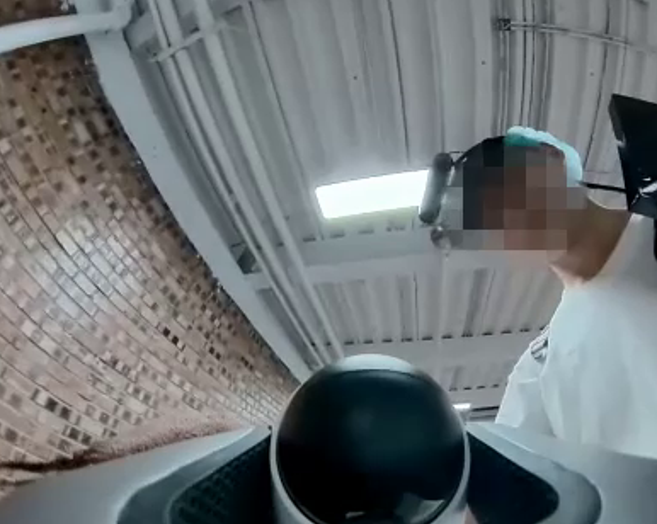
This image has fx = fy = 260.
1. What's the depth to the point at <358, 223>?
2.05 m
2. The black dome at <370, 461> is how far from the camera?
0.07 m
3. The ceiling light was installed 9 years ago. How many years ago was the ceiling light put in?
The ceiling light was put in 9 years ago.
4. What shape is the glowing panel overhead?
A rectangle
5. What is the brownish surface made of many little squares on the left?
It is a wall covered in small mosaic tiles.
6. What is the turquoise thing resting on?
The person's head
